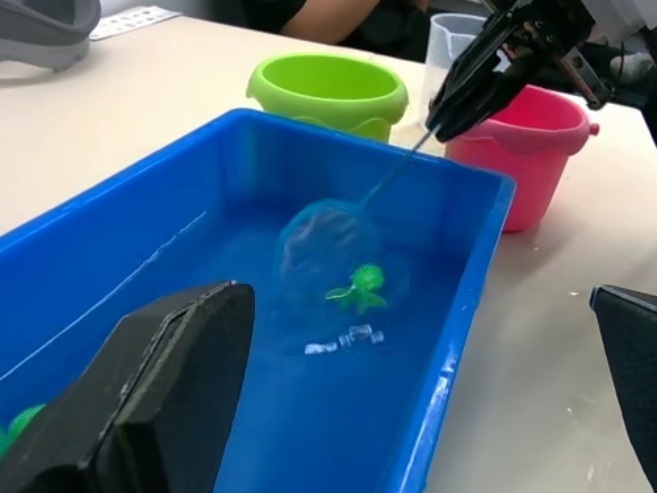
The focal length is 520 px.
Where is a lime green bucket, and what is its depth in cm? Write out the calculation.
Pixel: (329, 101)
Edge pixels: (254, 71), (405, 109)
Span in pixels = √((405 - 254)² + (109 - 71)²) = 156 px
Real span ≈ 11.3 cm
Distance = focal length · real span / span in pixels = 520 · 11.3 / 156 = 37.7 cm
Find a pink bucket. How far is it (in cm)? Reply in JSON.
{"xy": [528, 141], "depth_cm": 35.4}
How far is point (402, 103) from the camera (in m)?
0.39
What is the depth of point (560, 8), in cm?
26.4
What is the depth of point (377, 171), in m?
0.35
